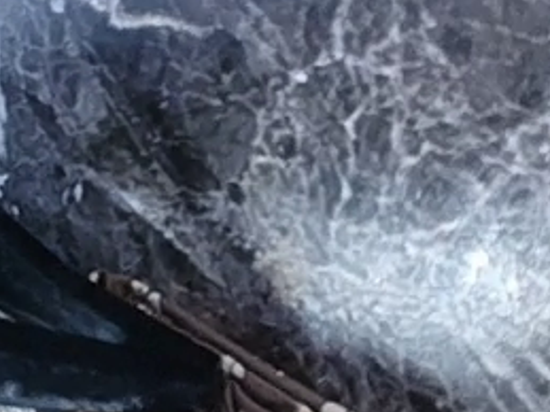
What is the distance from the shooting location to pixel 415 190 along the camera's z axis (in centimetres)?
8.6

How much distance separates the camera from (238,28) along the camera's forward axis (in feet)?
0.319

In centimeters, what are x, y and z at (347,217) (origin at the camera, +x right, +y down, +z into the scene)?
(0.9, 0.1, 9.4)

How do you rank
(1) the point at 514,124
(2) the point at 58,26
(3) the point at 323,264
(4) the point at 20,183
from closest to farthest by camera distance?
(1) the point at 514,124 → (3) the point at 323,264 → (2) the point at 58,26 → (4) the point at 20,183

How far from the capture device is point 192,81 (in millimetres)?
106

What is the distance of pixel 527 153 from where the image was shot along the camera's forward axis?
2.94 inches

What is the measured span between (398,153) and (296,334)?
0.033m

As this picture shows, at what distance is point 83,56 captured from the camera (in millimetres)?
122

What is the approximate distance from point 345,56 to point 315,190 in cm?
1.9

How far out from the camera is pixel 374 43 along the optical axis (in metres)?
0.084

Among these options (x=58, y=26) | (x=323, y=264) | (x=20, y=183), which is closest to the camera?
(x=323, y=264)

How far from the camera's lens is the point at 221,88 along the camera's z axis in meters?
0.103

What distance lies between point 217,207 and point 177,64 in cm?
2.2

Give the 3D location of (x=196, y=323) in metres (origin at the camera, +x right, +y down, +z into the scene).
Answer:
(-0.013, 0.020, 0.120)

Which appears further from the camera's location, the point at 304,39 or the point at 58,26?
the point at 58,26

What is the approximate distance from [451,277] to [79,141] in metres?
0.075

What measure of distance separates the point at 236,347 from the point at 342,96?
0.152 ft

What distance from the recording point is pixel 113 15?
0.114m

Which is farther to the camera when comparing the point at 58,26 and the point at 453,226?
the point at 58,26

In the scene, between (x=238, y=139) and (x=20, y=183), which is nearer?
(x=238, y=139)

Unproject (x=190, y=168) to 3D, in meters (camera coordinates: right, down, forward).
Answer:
(-0.013, -0.006, 0.112)

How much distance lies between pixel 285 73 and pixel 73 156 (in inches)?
2.19

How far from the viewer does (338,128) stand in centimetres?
9.1
